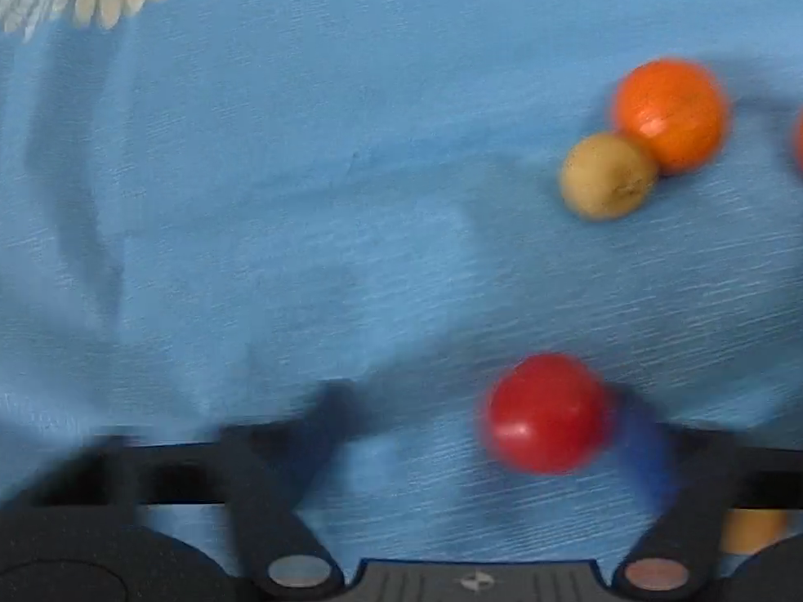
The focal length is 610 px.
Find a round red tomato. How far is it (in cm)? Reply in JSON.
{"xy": [546, 415], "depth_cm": 13.9}
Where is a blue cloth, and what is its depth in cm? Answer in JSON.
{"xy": [220, 94], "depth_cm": 20.8}
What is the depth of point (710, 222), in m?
0.186
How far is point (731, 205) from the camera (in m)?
0.190
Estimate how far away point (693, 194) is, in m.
0.191
